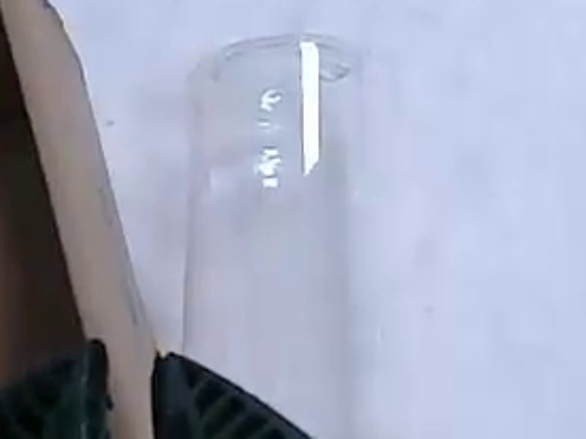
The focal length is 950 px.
need distance the point at (368, 350) to the point at (540, 418)
(Unit: metres) Round it. Answer in JSON.
=> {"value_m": 0.04}
How far off is the point at (580, 149) from whoever took this picture? (Unit: metres) Round it. Answer in JSON.
=> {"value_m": 0.23}
what depth is the point at (260, 3) at
(Unit: metres) Round it. Answer in JSON.
=> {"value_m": 0.25}
distance from the point at (260, 3) to the point at (98, 404)? (Unit: metres) Round it. Answer in JSON.
=> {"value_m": 0.14}
Less than 0.067m between the lens and the point at (98, 404)? Answer in JSON.
=> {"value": false}
What is the direct line distance between the point at (9, 104) and the point at (580, 149)? (Unit: metres) Round it. Answer in JSON.
=> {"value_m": 0.13}
